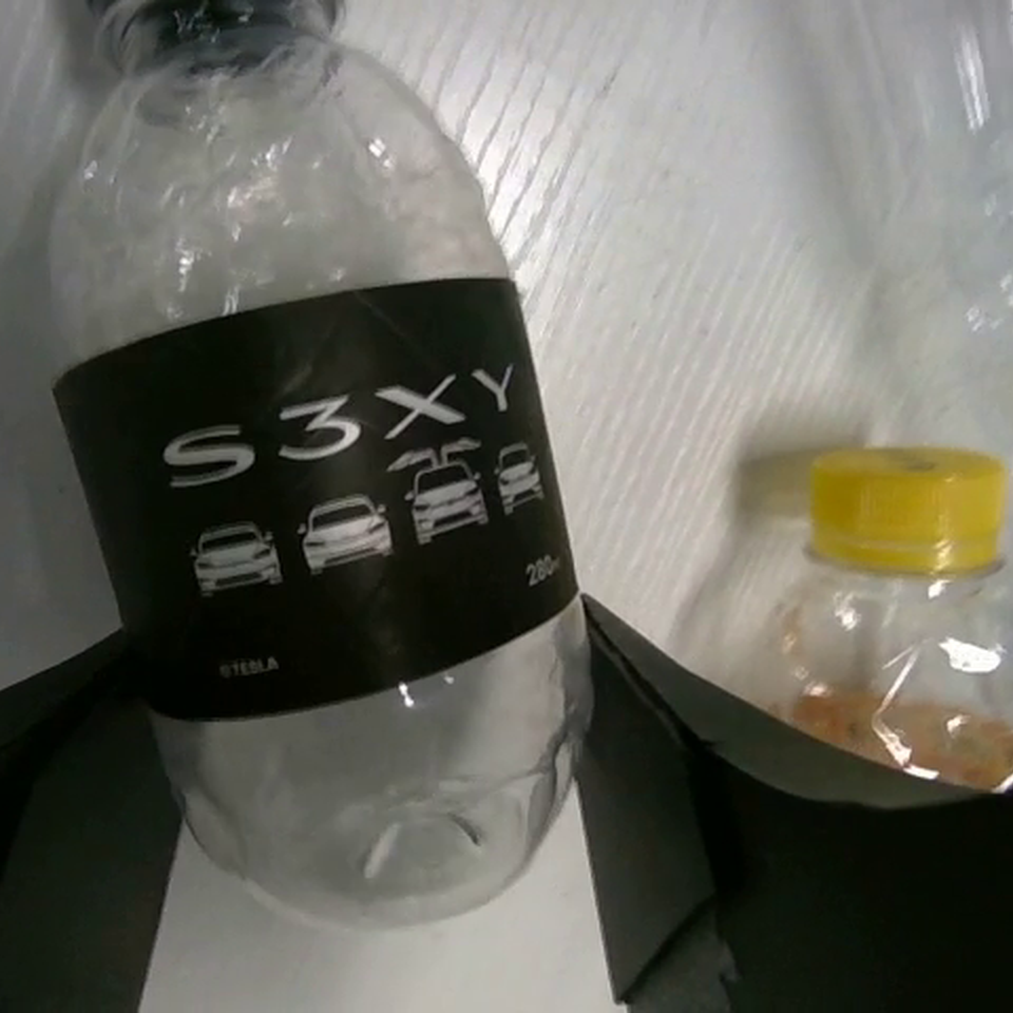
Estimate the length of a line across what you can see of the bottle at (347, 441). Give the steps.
Actual size ≈ 5.9 cm
Edge pixels: (89, 498), (539, 400)
Size in the image = √((539 - 89)² + (498 - 400)²) = 461 px
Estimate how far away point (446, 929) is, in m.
0.182
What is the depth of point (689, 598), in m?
0.174
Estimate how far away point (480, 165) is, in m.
0.139
